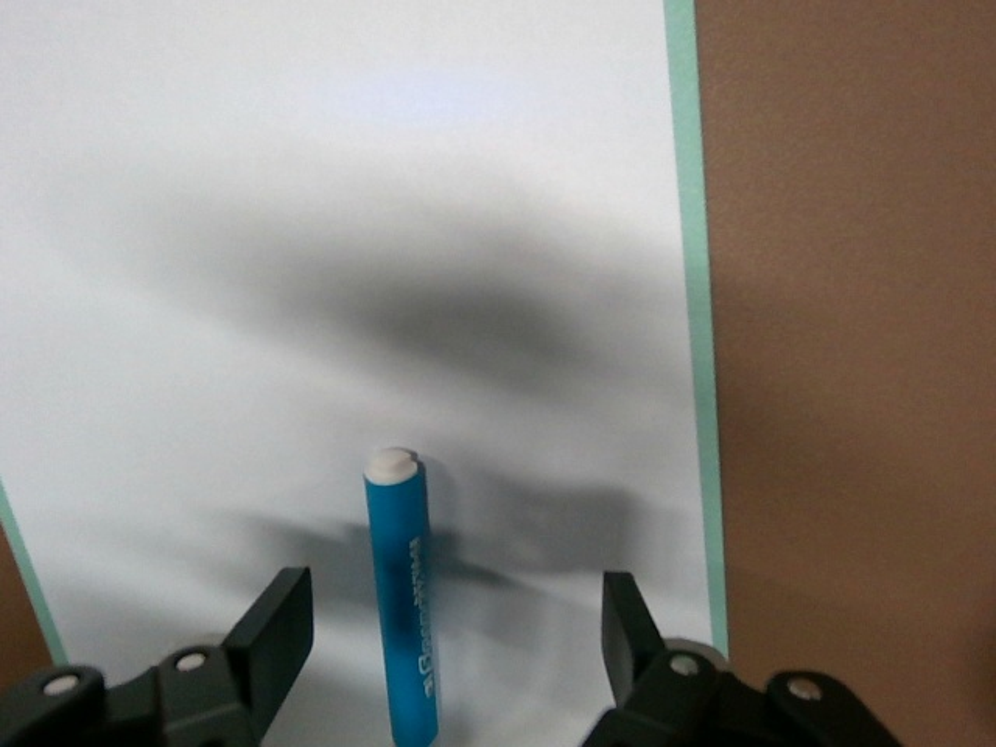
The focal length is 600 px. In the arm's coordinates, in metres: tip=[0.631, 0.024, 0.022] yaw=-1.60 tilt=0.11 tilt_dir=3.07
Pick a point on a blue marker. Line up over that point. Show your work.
Blue marker: at (403, 607)
Where the gripper would land: (466, 549)
Gap right in the image ≈ -0.019 m
Gap up in the image ≈ -0.012 m
Image right, in the arm's axes = (cos(yaw), sin(yaw)) = (cos(-1.60), sin(-1.60)) = (-0.029, -1.000)
Image up, in the arm's axes = (-sin(yaw), cos(yaw)) = (1.000, -0.029)
Move = gap right · image right + gap up · image up = -0.019 · (-0.029, -1.000) + (-0.012) · (1.000, -0.029) = (-0.011, 0.019) m
Goal = tip + move = (0.631, 0.024) + (-0.011, 0.019) = (0.620, 0.043) m
Length of the move = √((-0.011)² + 0.019²) = 0.022 m
Lined up before the move (within 0.02 m)? 0.022 ≥ 0.02, so no
